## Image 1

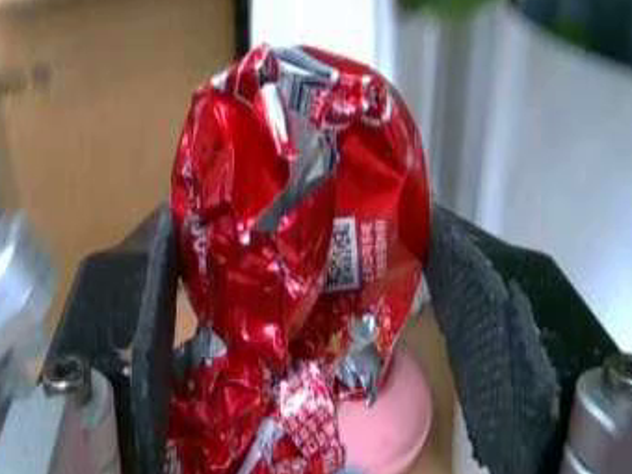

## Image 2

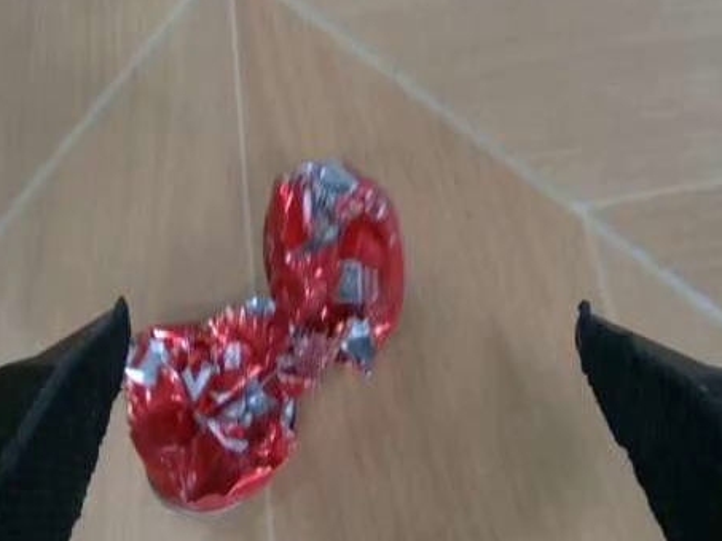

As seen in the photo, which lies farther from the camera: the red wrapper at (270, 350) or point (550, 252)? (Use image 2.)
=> Point (550, 252).
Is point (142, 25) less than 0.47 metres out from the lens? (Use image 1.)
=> No.
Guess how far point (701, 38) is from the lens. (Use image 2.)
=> 0.277 metres.
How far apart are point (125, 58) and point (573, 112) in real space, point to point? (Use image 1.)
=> 0.558 metres.
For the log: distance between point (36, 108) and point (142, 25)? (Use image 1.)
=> 0.162 metres.
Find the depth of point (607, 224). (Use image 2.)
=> 0.241 metres.
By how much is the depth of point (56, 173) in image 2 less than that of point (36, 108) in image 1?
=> 0.494 metres.
